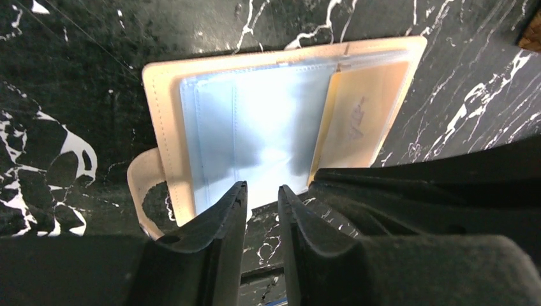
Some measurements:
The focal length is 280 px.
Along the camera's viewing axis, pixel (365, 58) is 15 cm out.
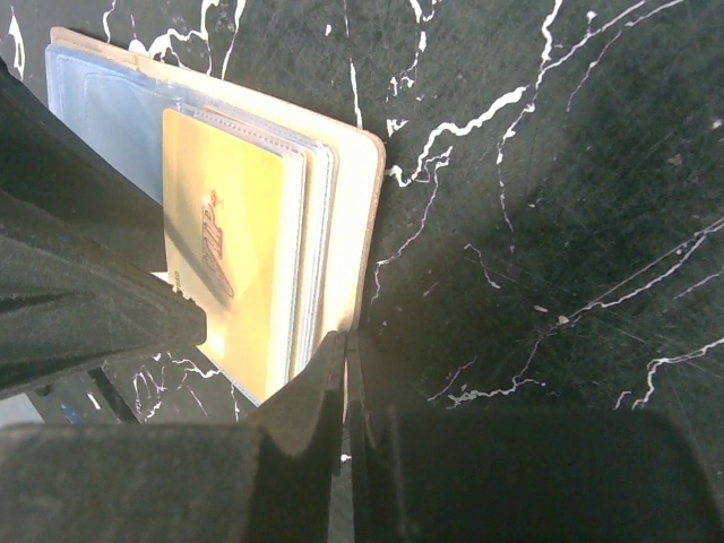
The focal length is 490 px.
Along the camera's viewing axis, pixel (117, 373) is 27 cm out.
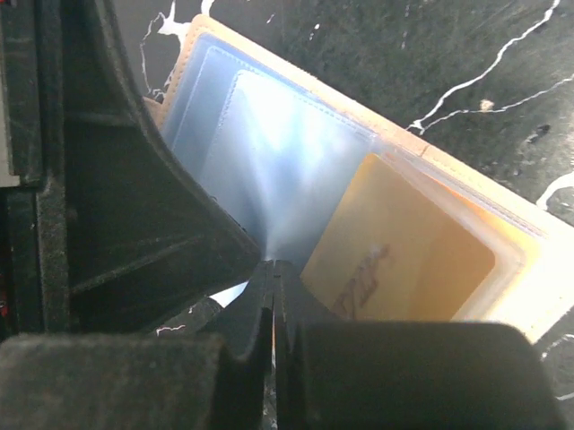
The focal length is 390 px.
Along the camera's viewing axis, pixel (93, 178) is 9 cm out.
